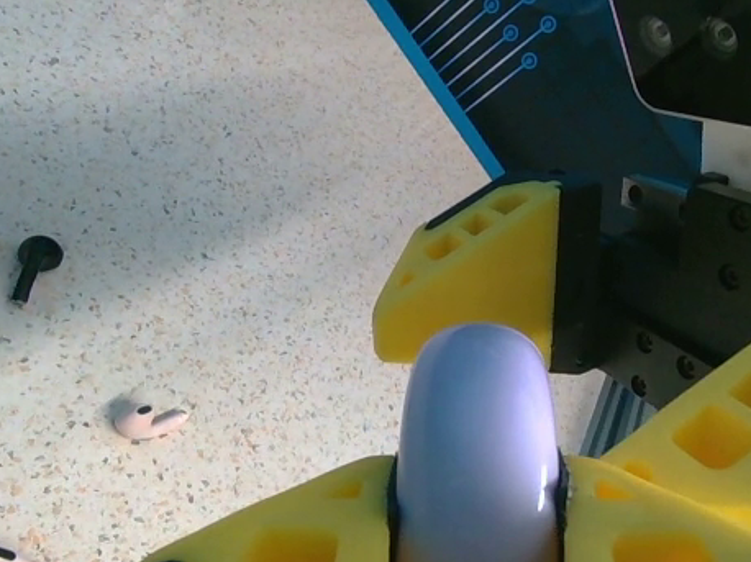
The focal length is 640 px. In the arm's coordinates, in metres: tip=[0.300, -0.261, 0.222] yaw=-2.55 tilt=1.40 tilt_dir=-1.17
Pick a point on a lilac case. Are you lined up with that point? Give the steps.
Lilac case: pixel (477, 475)
Where the gripper would land if lowered straight down: below the picture
Gap right in the picture ≈ -0.016 m
Gap up in the picture ≈ -0.010 m (measured in the arm's xy plane; from this camera angle, the point appears above the landing spot)
Picture right, in the arm's axes = (cos(yaw), sin(yaw)) = (cos(-2.55), sin(-2.55)) = (-0.830, -0.558)
Picture up, in the arm's axes = (-sin(yaw), cos(yaw)) = (0.558, -0.830)
Move = gap right * picture right + gap up * picture up = -0.016 * (-0.830, -0.558) + (-0.010) * (0.558, -0.830) = (0.008, 0.017) m
Target = tip + move = (0.300, -0.261) + (0.008, 0.017) = (0.308, -0.244) m
Distance to move = sqrt(0.008^2 + 0.017^2) = 0.019 m
Lined up (within 0.02 m)? 0.019 < 0.02, so yes
